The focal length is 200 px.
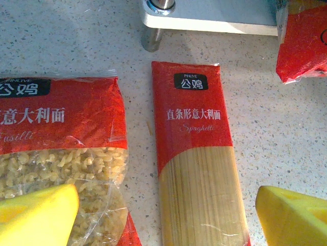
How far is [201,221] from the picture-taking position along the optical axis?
18.2 cm

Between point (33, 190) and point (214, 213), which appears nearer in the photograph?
point (33, 190)

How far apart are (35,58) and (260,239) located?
318 millimetres

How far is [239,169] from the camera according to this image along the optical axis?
0.23 metres

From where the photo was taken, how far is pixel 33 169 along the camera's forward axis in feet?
0.47

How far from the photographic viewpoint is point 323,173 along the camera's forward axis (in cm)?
26.2

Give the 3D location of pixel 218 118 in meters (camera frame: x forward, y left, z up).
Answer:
(0.220, -0.061, 0.005)

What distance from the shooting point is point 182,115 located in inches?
8.22

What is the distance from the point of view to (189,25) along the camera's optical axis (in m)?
0.21

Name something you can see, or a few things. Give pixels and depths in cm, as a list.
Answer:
- red fusilli bag [56,133]: 15.1 cm
- silver shelf leg [153,36]: 23.3 cm

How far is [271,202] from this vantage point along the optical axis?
0.08 meters

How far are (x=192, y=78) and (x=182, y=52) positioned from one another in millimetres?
63

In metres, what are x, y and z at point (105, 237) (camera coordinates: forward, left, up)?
(0.148, 0.044, -0.086)

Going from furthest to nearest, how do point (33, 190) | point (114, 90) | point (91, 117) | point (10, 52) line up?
point (10, 52)
point (114, 90)
point (91, 117)
point (33, 190)

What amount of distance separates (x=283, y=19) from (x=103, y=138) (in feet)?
0.71

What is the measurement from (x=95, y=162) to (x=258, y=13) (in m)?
0.24

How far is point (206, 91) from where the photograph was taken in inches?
8.84

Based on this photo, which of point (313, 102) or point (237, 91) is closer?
point (237, 91)
